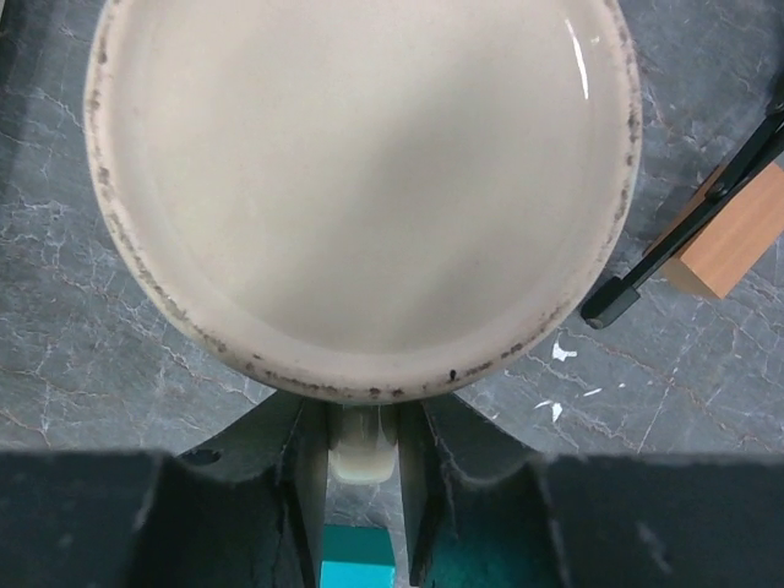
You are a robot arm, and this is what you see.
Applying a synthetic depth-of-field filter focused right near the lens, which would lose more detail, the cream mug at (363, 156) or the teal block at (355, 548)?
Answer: the teal block
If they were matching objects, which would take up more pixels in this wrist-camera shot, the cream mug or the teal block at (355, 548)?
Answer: the cream mug
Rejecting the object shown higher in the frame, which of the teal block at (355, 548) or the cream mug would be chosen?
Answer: the teal block
